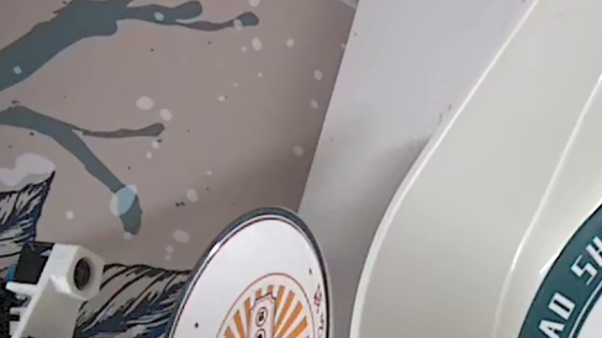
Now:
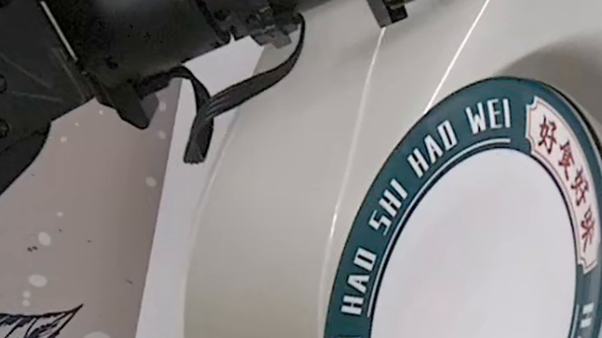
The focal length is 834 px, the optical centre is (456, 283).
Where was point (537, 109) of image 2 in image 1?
out of view
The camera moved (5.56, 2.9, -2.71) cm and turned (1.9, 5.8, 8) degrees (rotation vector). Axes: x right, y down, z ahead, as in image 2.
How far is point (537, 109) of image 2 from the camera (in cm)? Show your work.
Match in image 1: out of view, so can't triangulate
Estimated depth ≈ 32.2 cm
